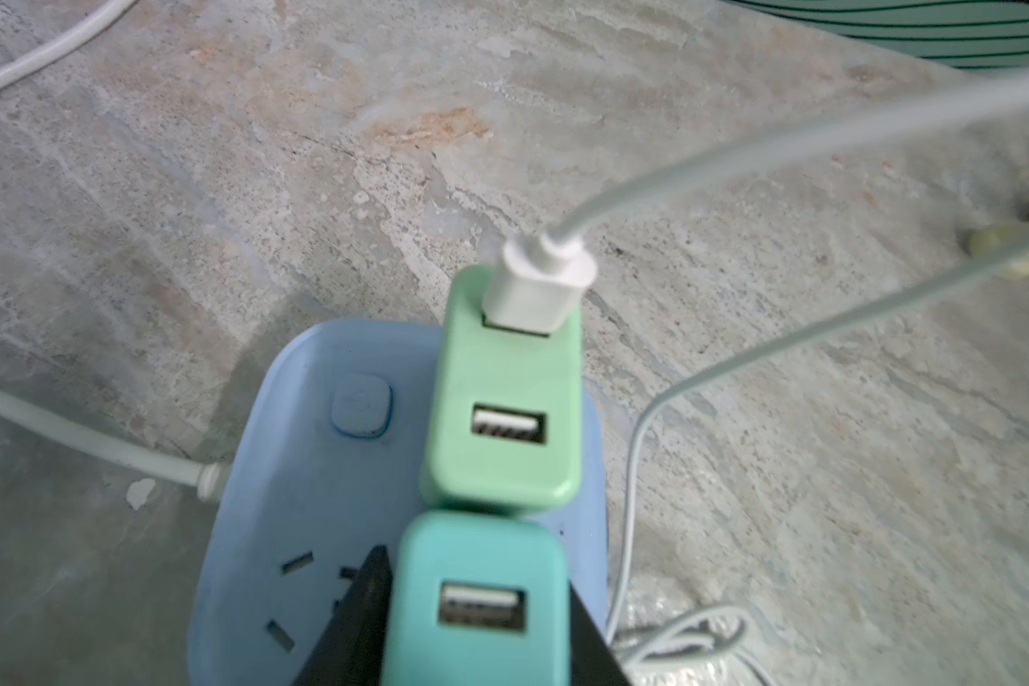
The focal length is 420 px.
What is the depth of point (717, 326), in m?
0.171
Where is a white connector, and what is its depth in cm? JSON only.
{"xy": [543, 276], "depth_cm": 7.0}
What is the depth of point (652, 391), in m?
0.157
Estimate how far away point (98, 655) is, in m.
0.112
